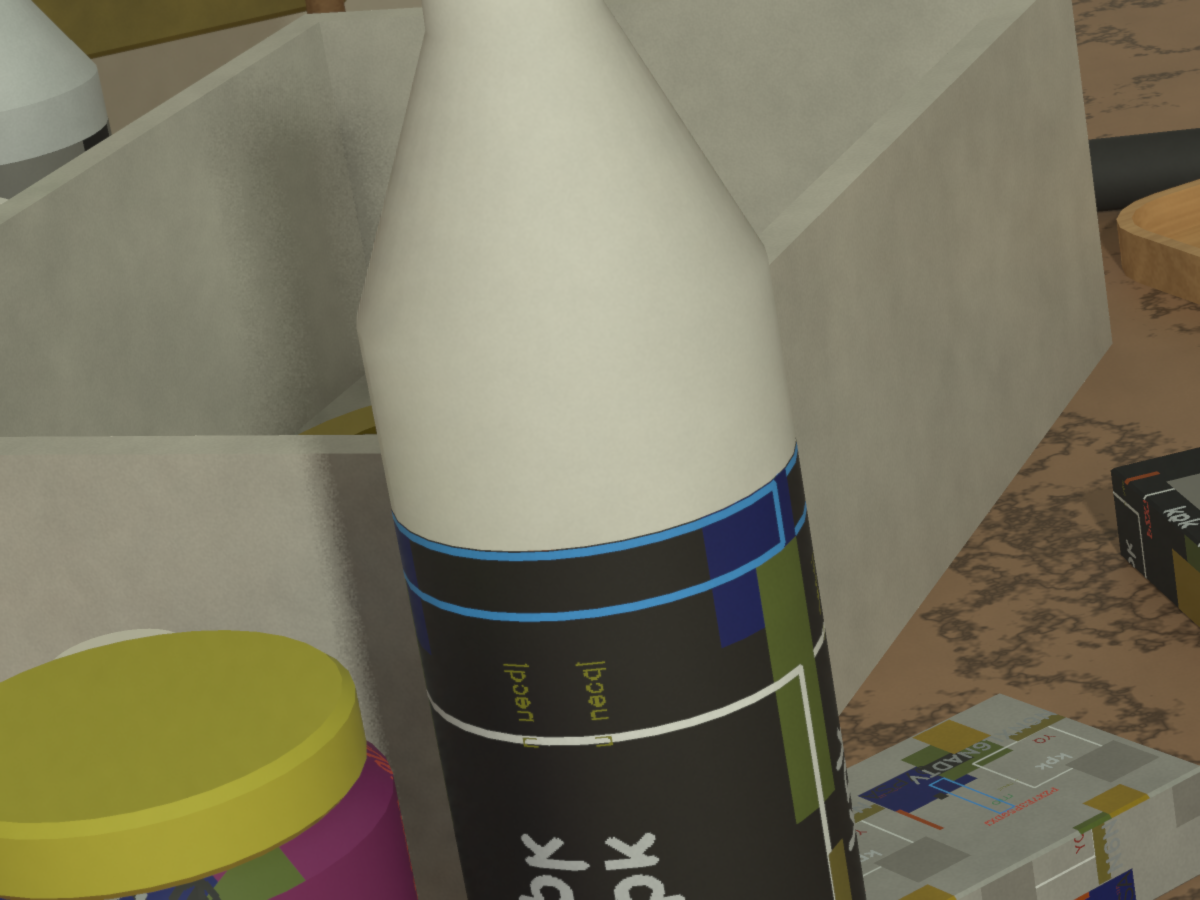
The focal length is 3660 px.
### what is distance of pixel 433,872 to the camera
roughly 32.8 inches

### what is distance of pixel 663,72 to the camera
roughly 45.2 inches

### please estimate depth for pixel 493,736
roughly 26.2 inches

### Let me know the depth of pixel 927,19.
roughly 43.6 inches

